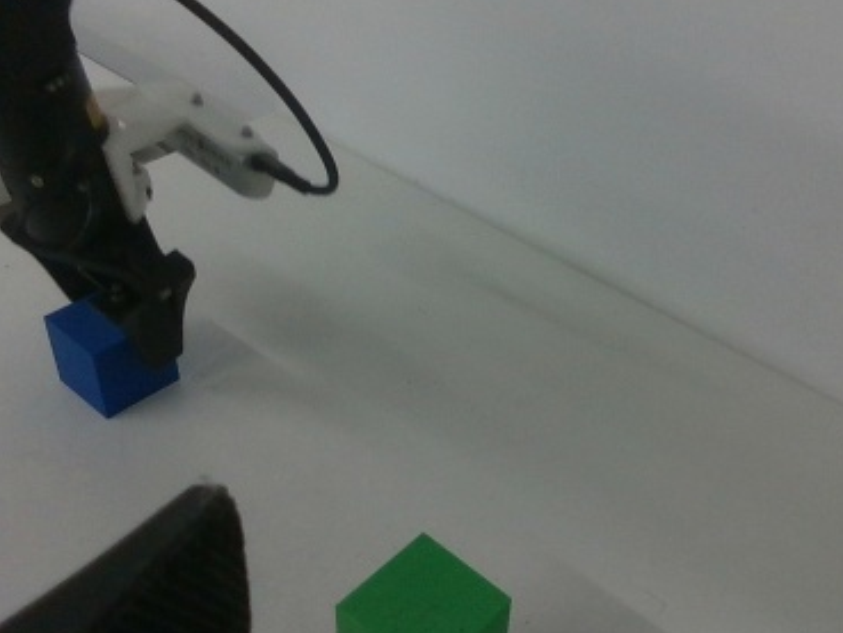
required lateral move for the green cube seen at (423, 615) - left
